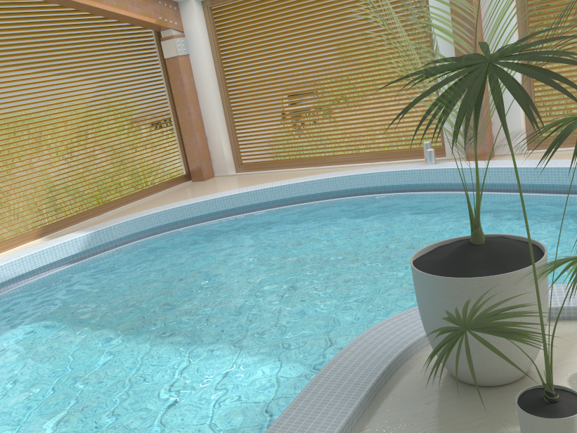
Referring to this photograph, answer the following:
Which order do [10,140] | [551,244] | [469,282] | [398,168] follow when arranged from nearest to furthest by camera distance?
[469,282] < [551,244] < [398,168] < [10,140]

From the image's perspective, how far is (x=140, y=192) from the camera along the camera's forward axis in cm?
1051

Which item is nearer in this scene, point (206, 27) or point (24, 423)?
point (24, 423)

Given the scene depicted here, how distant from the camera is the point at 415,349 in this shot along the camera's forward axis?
11.9 feet

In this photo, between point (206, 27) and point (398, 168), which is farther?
point (206, 27)

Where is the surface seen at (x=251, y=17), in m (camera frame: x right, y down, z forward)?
(-0.62, -3.33, 10.56)

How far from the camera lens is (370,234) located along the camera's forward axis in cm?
701

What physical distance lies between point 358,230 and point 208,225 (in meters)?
2.54

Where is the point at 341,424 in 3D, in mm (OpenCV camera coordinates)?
(251, 978, 2908)

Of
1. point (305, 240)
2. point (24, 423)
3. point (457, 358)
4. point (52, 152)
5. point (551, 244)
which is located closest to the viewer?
point (457, 358)

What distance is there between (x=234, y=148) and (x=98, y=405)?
748cm

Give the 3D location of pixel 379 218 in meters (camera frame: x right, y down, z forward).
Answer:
(1.10, 0.03, 7.58)

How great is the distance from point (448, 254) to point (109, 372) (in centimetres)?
281

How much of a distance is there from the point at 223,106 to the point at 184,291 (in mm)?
5552

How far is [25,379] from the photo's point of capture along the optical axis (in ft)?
15.9

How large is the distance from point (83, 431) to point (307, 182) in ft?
18.5

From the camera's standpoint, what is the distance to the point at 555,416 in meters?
2.31

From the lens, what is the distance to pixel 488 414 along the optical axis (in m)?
2.93

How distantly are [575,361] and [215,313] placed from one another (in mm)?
3101

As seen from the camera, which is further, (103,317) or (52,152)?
(52,152)

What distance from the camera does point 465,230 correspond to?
21.4 feet

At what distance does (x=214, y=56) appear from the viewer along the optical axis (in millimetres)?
10882

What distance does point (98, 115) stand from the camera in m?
15.4
